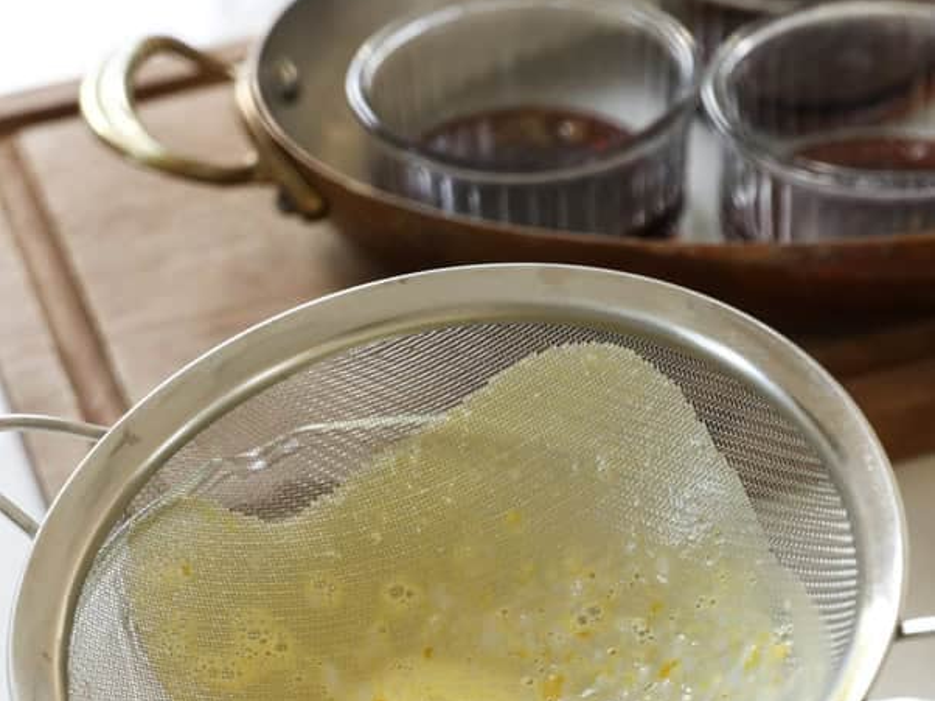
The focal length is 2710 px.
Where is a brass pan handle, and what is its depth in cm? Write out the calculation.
Position in the image: (154, 154)
Edges: (89, 73), (325, 204)
Size in the image = sqrt((325 - 89)^2 + (204 - 73)^2) = 270 px
Physical size ≈ 7.3 cm
Depth = focal length * physical size / size in the image = 2710 * 7.3 / 270 = 73.3 cm
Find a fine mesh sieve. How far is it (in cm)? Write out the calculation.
Position in the image: (347, 442)
Edges: (73, 634), (800, 423)
Size in the image = sqrt((800 - 73)^2 + (634 - 423)^2) = 757 px
Physical size ≈ 16.1 cm
Depth = focal length * physical size / size in the image = 2710 * 16.1 / 757 = 57.6 cm
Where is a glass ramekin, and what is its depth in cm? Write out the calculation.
Position in the image: (533, 111)
Edges: (347, 92), (688, 123)
Size in the image = sqrt((688 - 347)^2 + (123 - 92)^2) = 342 px
Physical size ≈ 10.2 cm
Depth = focal length * physical size / size in the image = 2710 * 10.2 / 342 = 80.8 cm
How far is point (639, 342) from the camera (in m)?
0.580
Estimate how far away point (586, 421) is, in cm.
59.9
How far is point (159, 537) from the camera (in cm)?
57.2
